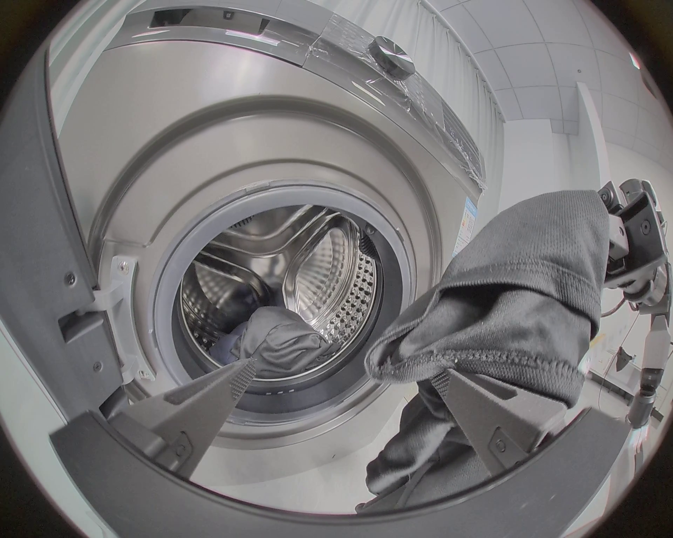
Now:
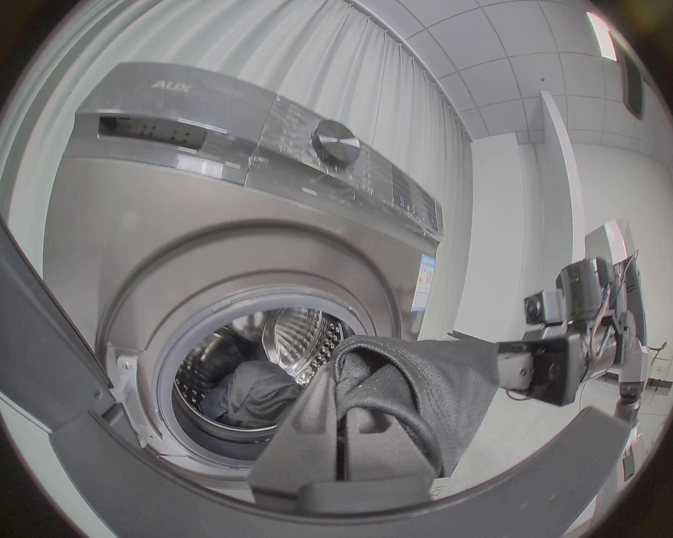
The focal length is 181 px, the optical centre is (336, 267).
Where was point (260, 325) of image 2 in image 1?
[281, 273]
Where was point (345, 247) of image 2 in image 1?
[397, 158]
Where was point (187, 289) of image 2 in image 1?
[218, 165]
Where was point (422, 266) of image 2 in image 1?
[466, 209]
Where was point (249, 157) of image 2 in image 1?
[309, 45]
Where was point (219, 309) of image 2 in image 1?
[253, 190]
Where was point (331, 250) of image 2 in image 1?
[383, 157]
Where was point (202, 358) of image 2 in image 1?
[217, 307]
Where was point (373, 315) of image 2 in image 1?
[417, 249]
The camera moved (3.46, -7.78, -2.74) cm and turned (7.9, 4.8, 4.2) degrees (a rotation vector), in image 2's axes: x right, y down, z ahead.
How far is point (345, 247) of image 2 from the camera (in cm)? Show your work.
Same point in image 1: (397, 158)
Lens distortion: too large to triangulate
Estimated depth ≈ 23.3 cm
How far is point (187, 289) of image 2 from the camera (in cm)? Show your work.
Same point in image 1: (218, 165)
Lens distortion: too large to triangulate
Estimated depth ≈ 14.3 cm
